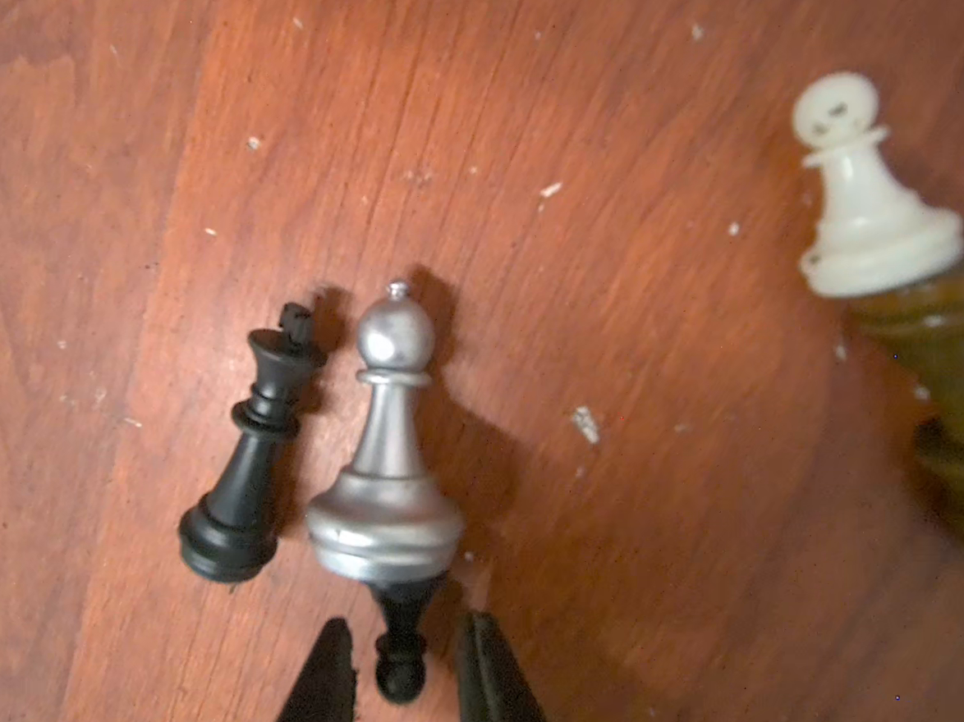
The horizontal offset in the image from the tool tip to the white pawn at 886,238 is 2.2 in to the right.
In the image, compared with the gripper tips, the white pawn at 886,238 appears higher.
